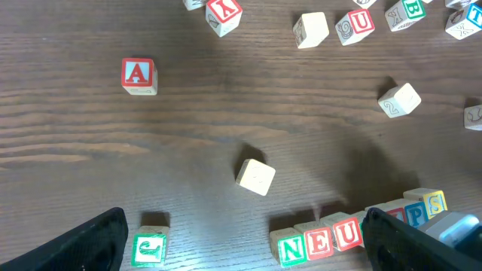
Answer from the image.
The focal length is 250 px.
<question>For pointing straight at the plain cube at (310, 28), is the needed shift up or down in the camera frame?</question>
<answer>Up</answer>
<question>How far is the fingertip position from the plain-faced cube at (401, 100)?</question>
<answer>Around 29.2 cm</answer>
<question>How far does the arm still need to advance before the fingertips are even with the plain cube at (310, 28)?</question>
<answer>Around 24.4 cm</answer>
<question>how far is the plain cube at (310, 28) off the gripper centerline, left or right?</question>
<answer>8.1 cm right</answer>
